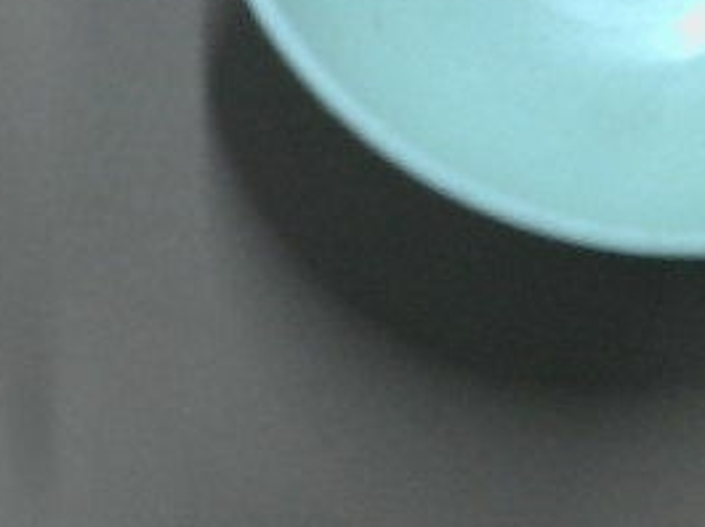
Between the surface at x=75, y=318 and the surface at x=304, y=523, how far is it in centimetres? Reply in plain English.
5.5 cm or so.

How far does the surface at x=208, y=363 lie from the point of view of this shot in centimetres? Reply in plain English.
Its depth is about 22.1 cm.

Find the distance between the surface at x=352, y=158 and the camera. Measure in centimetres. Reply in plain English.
Roughly 22.1 cm from the viewpoint.

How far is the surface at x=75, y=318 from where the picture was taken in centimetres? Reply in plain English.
Its depth is about 22.3 cm.

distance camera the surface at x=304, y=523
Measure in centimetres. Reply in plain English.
Around 22.0 cm.

